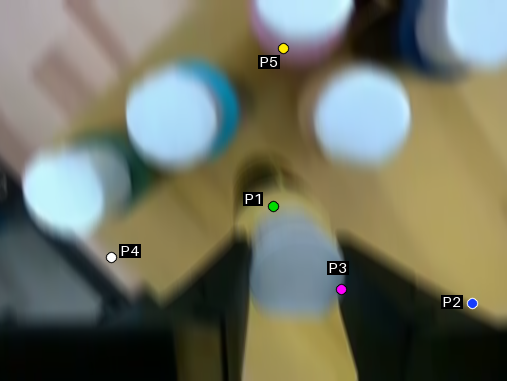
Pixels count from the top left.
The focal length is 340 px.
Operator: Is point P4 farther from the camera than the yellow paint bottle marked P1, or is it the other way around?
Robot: point P4
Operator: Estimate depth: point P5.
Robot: 10.6 centimetres
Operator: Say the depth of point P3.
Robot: 9.1 centimetres
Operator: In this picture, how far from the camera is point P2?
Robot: 22.3 centimetres
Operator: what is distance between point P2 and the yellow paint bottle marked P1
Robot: 19.1 centimetres
